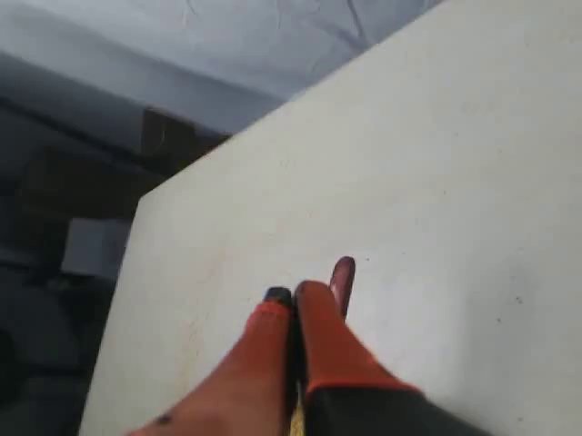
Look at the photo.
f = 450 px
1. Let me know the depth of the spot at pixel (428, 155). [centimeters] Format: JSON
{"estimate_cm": 31.9}
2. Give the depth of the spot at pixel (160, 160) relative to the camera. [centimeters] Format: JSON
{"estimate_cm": 98.0}
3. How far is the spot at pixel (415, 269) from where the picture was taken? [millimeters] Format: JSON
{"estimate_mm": 292}
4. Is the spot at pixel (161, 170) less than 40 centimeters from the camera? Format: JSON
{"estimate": false}
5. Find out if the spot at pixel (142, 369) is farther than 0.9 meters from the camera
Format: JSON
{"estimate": false}
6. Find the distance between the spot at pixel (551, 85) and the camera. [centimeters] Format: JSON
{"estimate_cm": 26.1}
